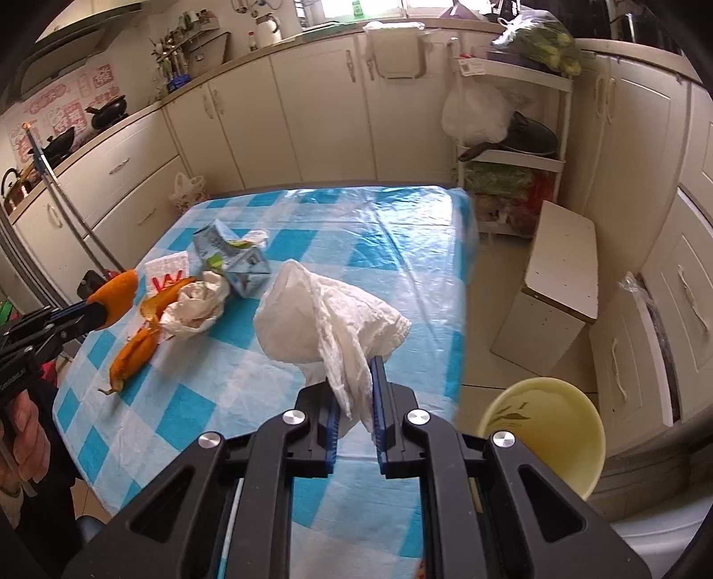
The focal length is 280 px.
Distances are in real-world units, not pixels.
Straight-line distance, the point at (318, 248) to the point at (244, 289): 9.3 cm.
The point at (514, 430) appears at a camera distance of 43.4 cm.
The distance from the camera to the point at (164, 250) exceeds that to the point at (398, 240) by 9.0 cm.
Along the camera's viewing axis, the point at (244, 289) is 26.7 cm out.
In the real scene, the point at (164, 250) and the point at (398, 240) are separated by 38.2 cm, point to point.
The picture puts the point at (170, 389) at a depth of 20.7 cm.
